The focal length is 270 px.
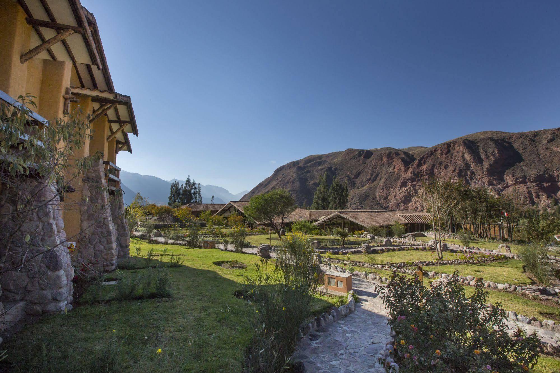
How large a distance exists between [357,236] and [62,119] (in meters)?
26.6

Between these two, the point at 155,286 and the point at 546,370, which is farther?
the point at 155,286

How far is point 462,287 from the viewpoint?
376cm

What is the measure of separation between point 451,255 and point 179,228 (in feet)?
84.0

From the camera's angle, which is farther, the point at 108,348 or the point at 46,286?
the point at 46,286

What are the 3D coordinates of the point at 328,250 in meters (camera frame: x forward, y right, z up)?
(16.95, 2.98, -3.94)

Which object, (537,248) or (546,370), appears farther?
(537,248)

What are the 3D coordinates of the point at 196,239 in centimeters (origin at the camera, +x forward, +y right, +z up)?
(1598, -485, -311)

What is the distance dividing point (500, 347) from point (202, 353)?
364 centimetres

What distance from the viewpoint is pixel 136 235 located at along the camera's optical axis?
2025cm

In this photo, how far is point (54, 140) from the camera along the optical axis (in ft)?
8.98

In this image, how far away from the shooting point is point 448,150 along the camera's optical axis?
2958 inches

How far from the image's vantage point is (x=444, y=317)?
3391 mm

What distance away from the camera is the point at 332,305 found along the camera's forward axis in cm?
614

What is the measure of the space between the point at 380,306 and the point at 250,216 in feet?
72.8

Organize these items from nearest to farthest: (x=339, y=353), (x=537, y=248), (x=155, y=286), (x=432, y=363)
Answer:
(x=432, y=363)
(x=339, y=353)
(x=155, y=286)
(x=537, y=248)

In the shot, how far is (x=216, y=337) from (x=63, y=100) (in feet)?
19.6

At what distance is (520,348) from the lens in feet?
9.67

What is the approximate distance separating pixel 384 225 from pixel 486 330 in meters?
28.6

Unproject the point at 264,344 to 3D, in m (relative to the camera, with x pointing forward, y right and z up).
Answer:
(3.11, -0.18, -1.80)

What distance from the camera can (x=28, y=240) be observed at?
2.63 m

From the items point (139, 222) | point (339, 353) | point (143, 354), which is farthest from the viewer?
point (139, 222)

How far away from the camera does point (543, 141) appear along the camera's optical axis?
2399 inches
